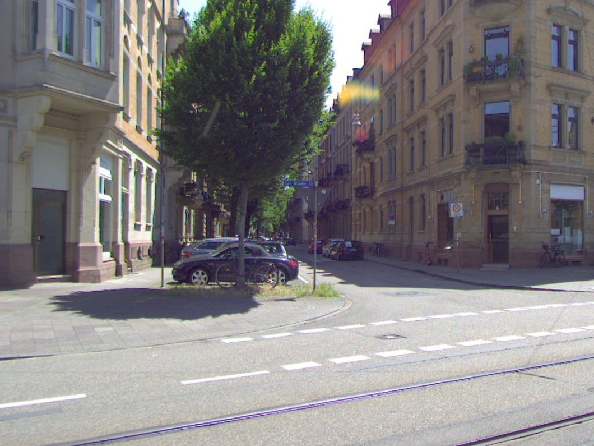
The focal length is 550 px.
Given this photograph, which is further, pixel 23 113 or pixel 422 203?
pixel 422 203

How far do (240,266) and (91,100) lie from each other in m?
6.69

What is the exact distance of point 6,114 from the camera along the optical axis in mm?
15066

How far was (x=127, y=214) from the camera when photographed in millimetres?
23559

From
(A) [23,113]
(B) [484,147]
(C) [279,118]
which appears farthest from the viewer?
(B) [484,147]

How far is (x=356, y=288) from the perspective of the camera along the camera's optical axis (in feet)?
48.0

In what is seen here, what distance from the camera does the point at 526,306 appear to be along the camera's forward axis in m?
10.3

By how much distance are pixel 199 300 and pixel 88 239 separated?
7453mm

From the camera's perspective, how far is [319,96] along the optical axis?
14.9 metres

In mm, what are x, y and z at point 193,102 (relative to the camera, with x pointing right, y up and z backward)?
(-2590, 2904, -14089)

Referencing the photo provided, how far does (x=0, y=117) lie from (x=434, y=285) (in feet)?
40.4

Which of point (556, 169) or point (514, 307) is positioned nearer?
point (514, 307)

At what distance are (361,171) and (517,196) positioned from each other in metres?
25.9

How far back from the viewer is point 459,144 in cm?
2558

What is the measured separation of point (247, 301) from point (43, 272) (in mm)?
7681

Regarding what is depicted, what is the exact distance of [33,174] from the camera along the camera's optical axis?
16079mm

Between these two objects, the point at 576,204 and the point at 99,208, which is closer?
the point at 99,208

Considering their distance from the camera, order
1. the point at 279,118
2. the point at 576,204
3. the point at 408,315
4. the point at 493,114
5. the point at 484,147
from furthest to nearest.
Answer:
the point at 493,114 > the point at 576,204 > the point at 484,147 > the point at 279,118 > the point at 408,315

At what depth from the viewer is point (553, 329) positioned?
777 centimetres

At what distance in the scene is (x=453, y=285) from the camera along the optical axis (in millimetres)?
14734

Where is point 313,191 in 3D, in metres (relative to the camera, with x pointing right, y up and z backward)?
(0.45, 0.80, -14.53)

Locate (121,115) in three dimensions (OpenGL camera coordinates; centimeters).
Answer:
(-694, 412, -2253)

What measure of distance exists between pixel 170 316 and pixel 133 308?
3.31 feet
